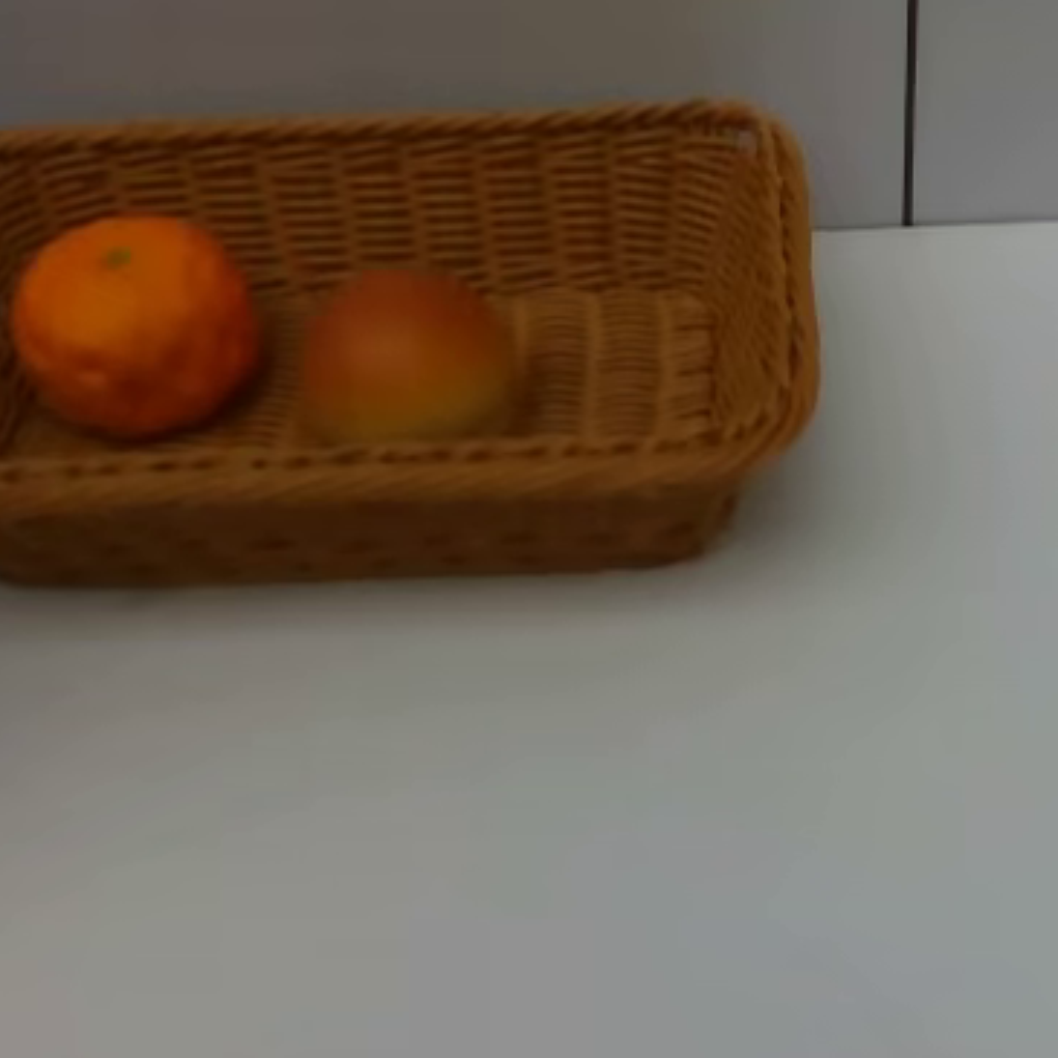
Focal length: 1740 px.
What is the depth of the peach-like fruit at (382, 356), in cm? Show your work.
Real size ~ 6.5 cm
Edge pixels: (296, 364), (515, 344)
Size in pixels = sqrt((515 - 296)**2 + (364 - 344)**2) = 220 px
Depth = focal length * real size / size in pixels = 1740 * 6.5 / 220 = 51.4 cm
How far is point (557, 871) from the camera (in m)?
0.450
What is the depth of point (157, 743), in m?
0.484
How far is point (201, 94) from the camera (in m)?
0.594
